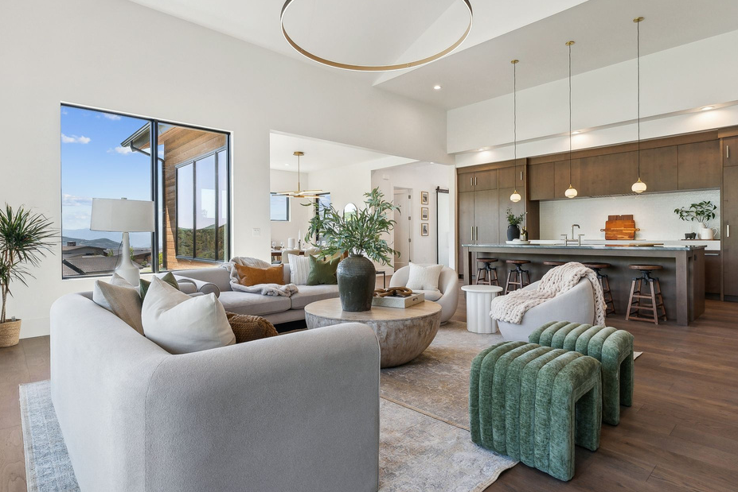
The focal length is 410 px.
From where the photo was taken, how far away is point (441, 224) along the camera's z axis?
12679 millimetres

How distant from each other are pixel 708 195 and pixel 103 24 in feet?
28.8

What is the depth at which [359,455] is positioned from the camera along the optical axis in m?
1.57

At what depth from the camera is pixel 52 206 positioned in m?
4.45

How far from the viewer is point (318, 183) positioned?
12.2 meters

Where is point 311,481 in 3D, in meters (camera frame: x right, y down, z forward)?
(-0.19, 0.80, 1.42)

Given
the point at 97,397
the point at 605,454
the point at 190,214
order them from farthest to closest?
the point at 190,214, the point at 605,454, the point at 97,397

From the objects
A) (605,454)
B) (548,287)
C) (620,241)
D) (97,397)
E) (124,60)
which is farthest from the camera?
(620,241)

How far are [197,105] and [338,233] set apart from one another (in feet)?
11.3

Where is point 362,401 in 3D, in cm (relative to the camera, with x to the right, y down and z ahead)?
(-2, 57, 154)

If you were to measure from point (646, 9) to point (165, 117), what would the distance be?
6.08 metres

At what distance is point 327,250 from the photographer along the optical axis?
3.27 metres

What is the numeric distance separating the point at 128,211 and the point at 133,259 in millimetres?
1973

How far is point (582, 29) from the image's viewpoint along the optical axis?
545cm

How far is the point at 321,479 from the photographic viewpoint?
4.76 ft

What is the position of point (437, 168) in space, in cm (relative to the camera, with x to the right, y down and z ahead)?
(195, -220, 1165)

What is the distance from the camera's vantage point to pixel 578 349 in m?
2.35

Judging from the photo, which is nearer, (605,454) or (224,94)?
(605,454)

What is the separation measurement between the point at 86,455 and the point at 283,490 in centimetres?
69

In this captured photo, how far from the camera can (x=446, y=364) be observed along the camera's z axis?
3335 millimetres

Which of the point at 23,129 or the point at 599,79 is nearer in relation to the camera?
the point at 23,129

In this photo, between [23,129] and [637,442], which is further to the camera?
[23,129]

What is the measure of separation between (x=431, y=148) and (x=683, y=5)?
4645 mm
